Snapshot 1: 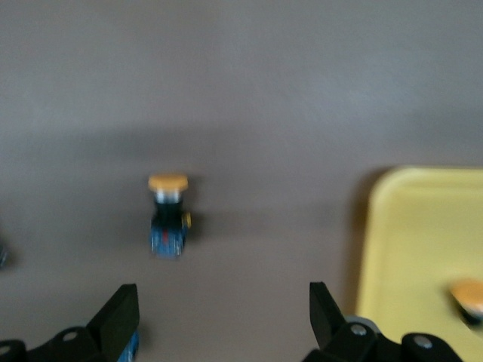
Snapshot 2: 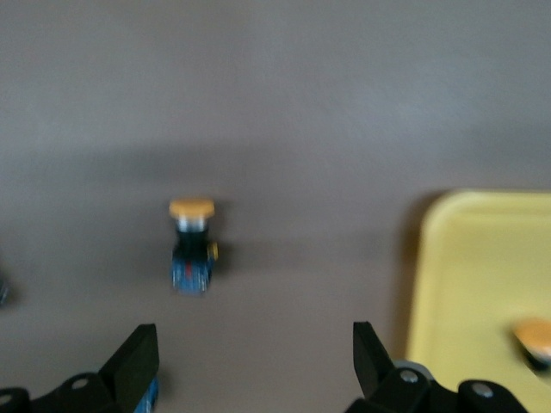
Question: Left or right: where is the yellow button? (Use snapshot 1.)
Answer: right

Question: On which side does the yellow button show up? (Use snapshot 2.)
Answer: right

